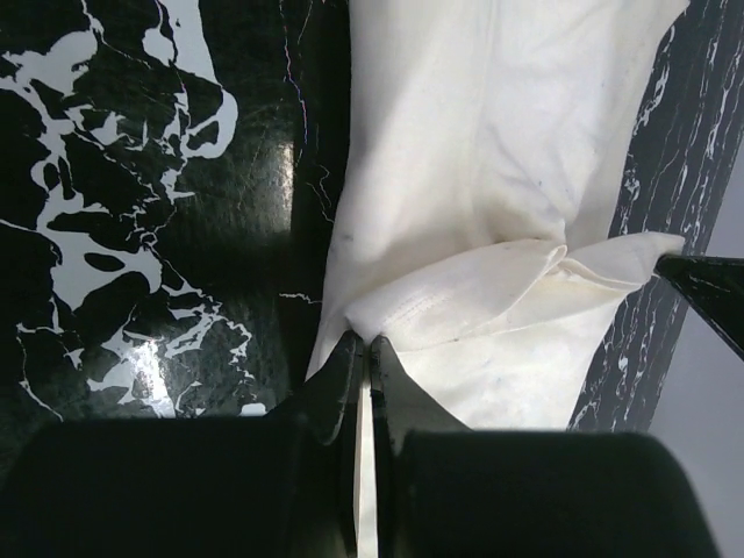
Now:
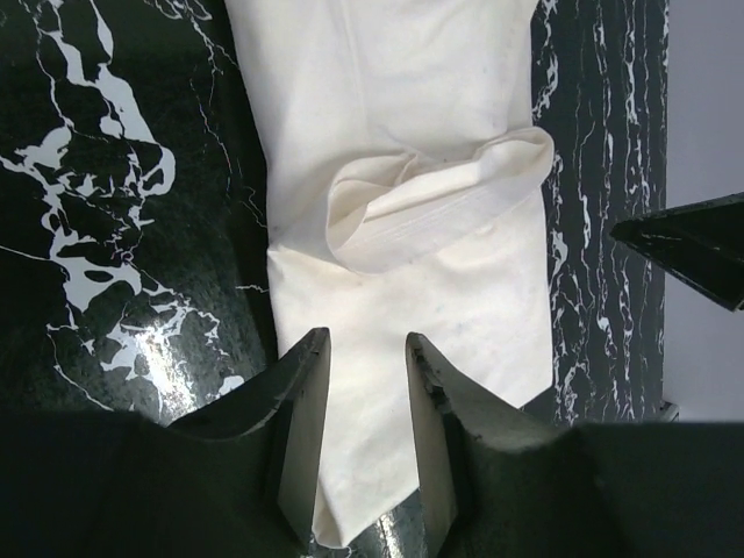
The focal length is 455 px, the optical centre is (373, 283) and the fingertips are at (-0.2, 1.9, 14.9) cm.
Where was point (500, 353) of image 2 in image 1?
[527, 412]
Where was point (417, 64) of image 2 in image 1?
[544, 58]
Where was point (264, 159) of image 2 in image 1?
[349, 136]
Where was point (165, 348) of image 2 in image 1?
[178, 365]
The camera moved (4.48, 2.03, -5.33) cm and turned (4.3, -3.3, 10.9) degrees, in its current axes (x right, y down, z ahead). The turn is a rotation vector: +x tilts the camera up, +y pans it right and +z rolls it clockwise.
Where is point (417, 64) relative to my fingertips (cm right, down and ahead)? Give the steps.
Match in image 1: (544, 58)
Lens distortion: small
Without the rotation = (544, 58) rotated by (-4.3, 3.3, -10.9) degrees = (525, 65)
Disparity in x = 525 - 417 = 108 px
Pixels from centre = 525 - 373 = 152 px
Depth = (focal length · move right - pixels from centre · move ahead) / disparity = (455 · 4.48 - 152 · (-5.33)) / 108 = (2038.4 - (-810.16)) / 108 = 2848.56 / 108 = 26.4 cm
Right of the camera = (x - centre x) · depth / focal length = (417 - 373) · 26.4 / 455 = 2.6 cm
Down from the camera = (y - centre y) · depth / focal length = (64 - 283) · 26.4 / 455 = -12.7 cm
Offset = (right, down, depth) - fingertips = (2.6, -12.7, 26.4) - (-0.2, 1.9, 14.9) = (2.8, -14.6, 11.5) cm
Between the fingers? no
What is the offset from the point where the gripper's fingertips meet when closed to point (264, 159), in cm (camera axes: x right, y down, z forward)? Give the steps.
Match in image 1: (349, 136)
Lens distortion: small
Without the rotation = (349, 136) rotated by (-4.3, 3.3, -10.9) degrees = (352, 178)
Disparity in x = 352 - 264 = 88 px
Pixels from centre = 352 - 373 = -21 px
Depth = (focal length · move right - pixels from centre · move ahead) / disparity = (455 · 4.48 - (-21) · (-5.33)) / 88 = (2038.4 - 111.93) / 88 = 1926.47 / 88 = 21.9 cm
Right of the camera = (x - centre x) · depth / focal length = (264 - 373) · 21.9 / 455 = -5.2 cm
Down from the camera = (y - centre y) · depth / focal length = (159 - 283) · 21.9 / 455 = -6.0 cm
Offset = (right, down, depth) - fingertips = (-5.2, -6.0, 21.9) - (-0.2, 1.9, 14.9) = (-5.0, -7.9, 7.0) cm
Between the fingers? no
